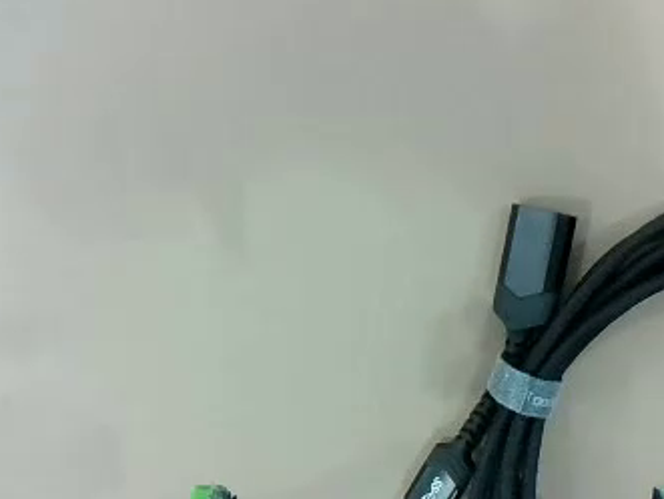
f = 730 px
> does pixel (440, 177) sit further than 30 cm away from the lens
no
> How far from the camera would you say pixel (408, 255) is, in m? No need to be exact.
0.21
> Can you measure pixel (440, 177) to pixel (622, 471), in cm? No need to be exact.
10
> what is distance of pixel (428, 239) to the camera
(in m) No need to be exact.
0.20
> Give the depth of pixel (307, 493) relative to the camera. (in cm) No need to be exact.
22
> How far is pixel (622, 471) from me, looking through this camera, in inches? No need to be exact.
8
